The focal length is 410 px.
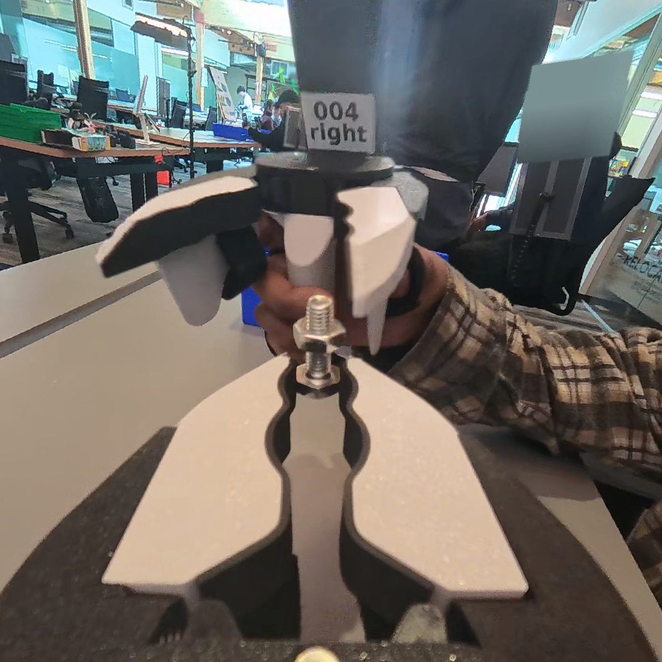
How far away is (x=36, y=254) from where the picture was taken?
7.706 feet

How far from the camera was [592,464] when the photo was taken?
0.387 meters

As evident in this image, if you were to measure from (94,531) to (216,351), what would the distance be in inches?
16.82

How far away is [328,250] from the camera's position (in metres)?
0.225

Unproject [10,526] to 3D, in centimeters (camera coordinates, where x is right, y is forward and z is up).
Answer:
(-19.8, 23.2, -12.2)

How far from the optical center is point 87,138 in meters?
2.064

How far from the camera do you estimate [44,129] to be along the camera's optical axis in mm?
1998

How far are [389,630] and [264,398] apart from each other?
196 millimetres

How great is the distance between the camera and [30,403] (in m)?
0.340

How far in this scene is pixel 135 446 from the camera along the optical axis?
12.34 inches

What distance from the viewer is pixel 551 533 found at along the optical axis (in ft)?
0.224

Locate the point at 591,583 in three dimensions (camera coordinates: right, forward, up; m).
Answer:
(0.041, 0.060, -0.040)

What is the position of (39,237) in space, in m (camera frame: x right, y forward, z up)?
(-2.119, 3.075, 0.632)

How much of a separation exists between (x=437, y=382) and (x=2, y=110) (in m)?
2.469

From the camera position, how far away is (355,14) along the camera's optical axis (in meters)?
0.202
